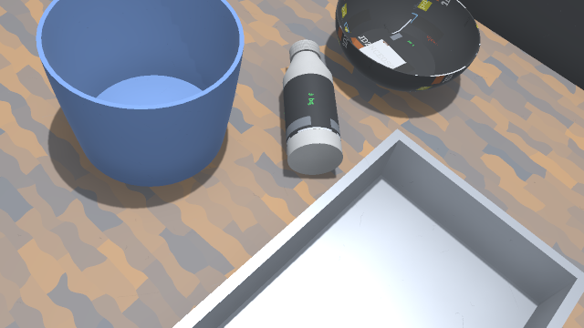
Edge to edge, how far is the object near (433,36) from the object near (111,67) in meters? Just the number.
0.117

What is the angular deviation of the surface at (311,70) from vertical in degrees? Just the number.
87

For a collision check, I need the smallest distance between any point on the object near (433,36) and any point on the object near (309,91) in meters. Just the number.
0.020

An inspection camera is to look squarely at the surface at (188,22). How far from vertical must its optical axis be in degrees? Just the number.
86

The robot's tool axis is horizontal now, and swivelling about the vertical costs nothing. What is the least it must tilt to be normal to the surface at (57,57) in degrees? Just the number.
4

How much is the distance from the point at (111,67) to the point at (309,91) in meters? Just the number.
0.179

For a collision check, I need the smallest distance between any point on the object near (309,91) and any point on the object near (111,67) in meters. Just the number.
0.049

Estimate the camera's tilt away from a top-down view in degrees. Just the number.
35

